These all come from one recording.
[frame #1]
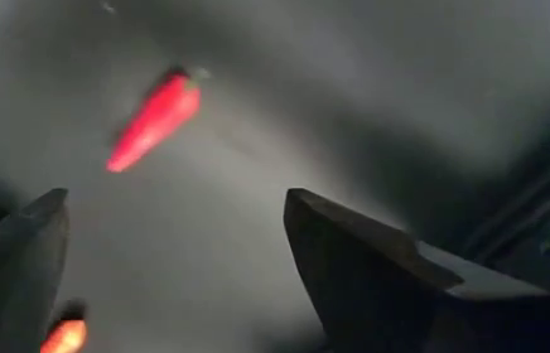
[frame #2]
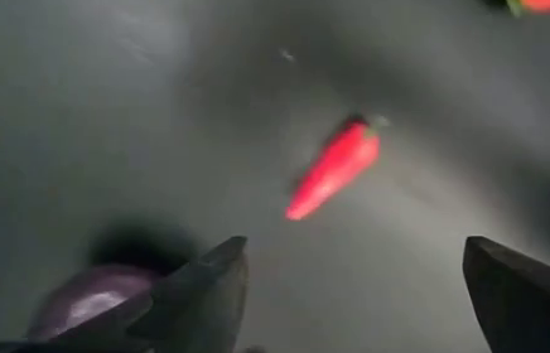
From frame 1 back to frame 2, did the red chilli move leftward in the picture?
no
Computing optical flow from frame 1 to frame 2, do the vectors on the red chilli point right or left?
right
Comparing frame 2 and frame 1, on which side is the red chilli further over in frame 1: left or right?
left
